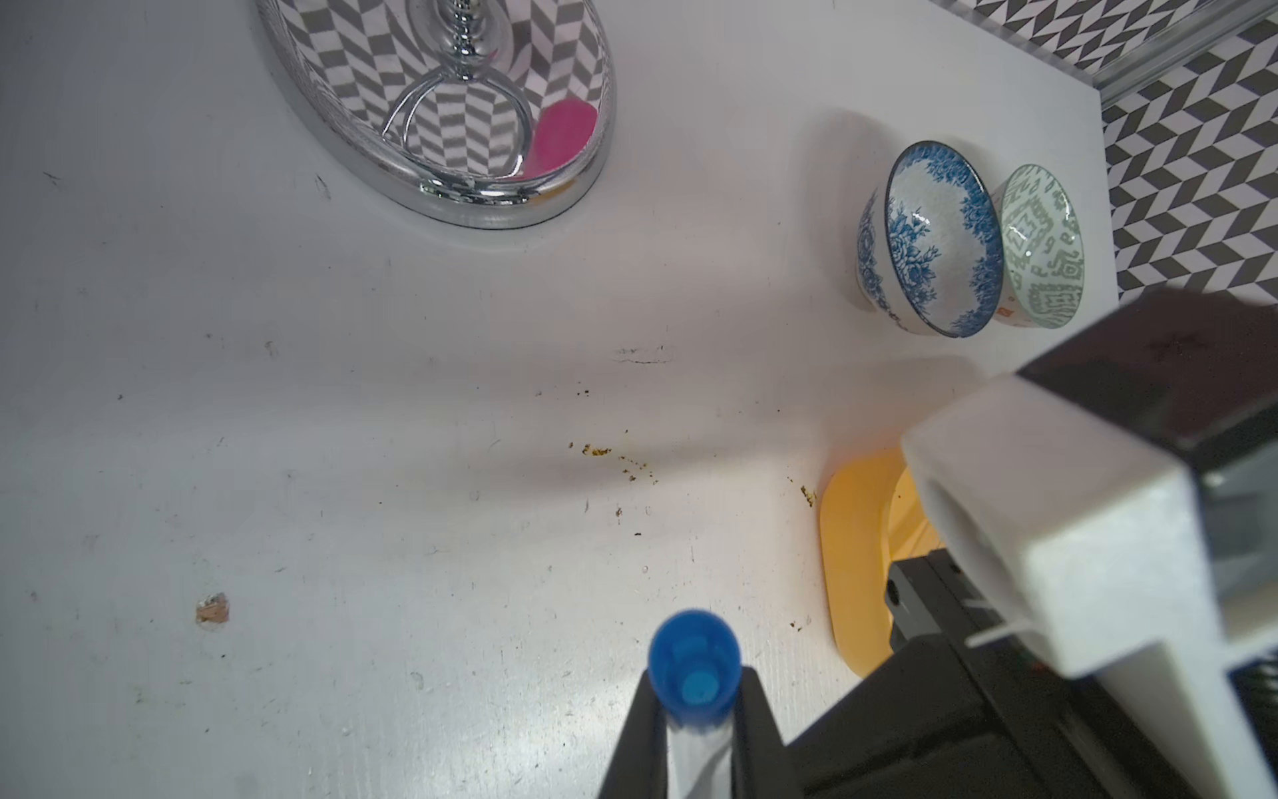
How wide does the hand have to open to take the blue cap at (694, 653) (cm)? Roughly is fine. 2 cm.
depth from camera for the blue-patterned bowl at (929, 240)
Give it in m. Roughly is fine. 0.35 m.
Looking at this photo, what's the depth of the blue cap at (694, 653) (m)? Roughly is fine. 0.08 m.
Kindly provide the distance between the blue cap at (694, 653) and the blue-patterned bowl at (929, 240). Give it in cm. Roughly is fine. 37 cm.
